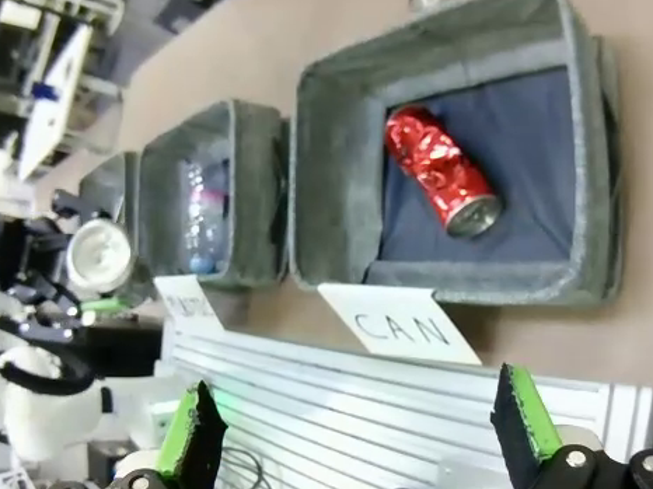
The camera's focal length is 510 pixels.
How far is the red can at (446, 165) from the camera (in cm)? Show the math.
Physical span: about 4.5 cm
Edge pixels: (420, 185), (463, 154)
Span in the image = sqrt((463 - 420)^2 + (185 - 154)^2) = 53 px
Depth = focal length * physical span / span in the image = 510 * 4.5 / 53 = 43.3 cm
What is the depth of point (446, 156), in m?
0.41
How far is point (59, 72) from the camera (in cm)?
215.6
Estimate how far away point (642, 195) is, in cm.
33.5
